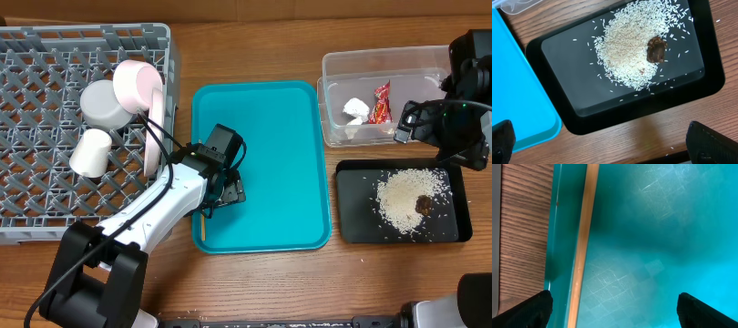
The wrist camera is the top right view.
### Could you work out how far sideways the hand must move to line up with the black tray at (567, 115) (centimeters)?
6.2 left

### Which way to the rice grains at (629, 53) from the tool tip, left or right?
right

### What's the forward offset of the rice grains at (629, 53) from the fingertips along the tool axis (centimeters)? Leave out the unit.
20.8

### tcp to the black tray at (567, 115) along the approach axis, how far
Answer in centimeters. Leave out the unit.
19.5

